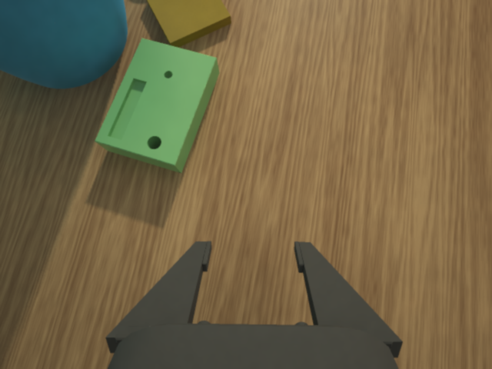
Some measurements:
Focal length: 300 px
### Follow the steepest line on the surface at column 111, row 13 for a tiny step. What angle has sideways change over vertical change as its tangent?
11°

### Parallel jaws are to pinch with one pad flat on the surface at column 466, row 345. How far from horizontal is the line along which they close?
90°

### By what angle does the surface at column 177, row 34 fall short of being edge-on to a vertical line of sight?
89°

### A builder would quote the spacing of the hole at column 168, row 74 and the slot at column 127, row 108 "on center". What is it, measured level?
3.9cm

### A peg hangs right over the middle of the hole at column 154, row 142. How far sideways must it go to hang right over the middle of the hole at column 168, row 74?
5.4cm

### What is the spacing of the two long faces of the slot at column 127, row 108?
1.1cm

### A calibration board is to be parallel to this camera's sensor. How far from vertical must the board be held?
76°

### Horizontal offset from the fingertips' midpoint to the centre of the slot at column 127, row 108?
13.2cm

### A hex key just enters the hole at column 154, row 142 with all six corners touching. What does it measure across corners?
1.0cm

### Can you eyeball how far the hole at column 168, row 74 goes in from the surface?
0.5cm

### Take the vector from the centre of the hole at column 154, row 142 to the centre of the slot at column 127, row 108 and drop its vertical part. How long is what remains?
3.4cm

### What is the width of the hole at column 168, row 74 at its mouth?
0.6cm

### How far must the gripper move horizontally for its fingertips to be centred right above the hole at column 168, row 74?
13.8cm

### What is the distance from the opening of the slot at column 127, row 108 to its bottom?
0.4cm

